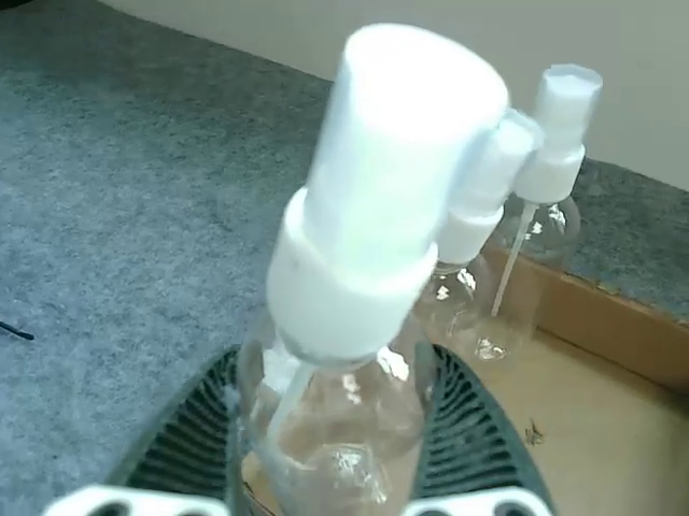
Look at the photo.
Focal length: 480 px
Going by depth from the camera, is the spot at pixel x=245, y=218 the nearer one relative to the spot at pixel x=167, y=360? Reply YES or NO.
NO
What's the depth of the spot at pixel x=215, y=99 in this frame? Tell me briefly.
About 40.1 cm.
how far between the spot at pixel x=668, y=473 and the spot at pixel x=142, y=174
Tell me briefly.
Estimated: 33.8 cm.
From the camera, how far is the spot at pixel x=221, y=163? Tell me briefly.
Estimated at 34.2 cm.
Quick one: the spot at pixel x=142, y=174 or the spot at pixel x=182, y=329, which is farther out from the camera? Tell me briefly.
The spot at pixel x=142, y=174 is more distant.
In this picture, how far from the camera is the spot at pixel x=668, y=473? Tell me briefly.
I'd estimate 20.1 cm.
Next, the distance between the spot at pixel x=245, y=218 and the spot at pixel x=167, y=360. Tell me briefly.
Best guess: 10.4 cm.
